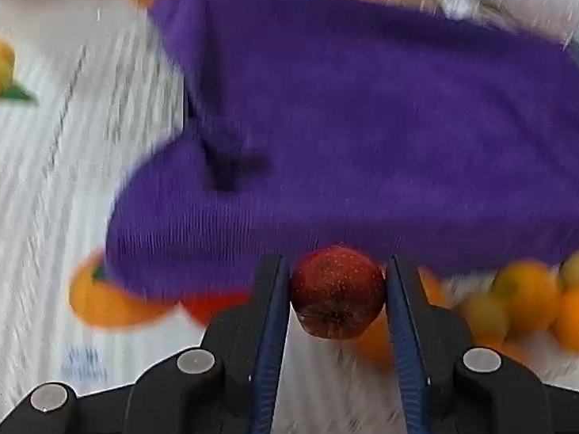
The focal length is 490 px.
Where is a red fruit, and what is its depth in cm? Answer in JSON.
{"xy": [337, 283], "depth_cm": 11.6}
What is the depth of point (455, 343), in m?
0.08
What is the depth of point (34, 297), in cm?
15.3
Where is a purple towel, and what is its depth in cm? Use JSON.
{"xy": [381, 129], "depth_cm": 28.5}
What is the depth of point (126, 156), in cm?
21.9
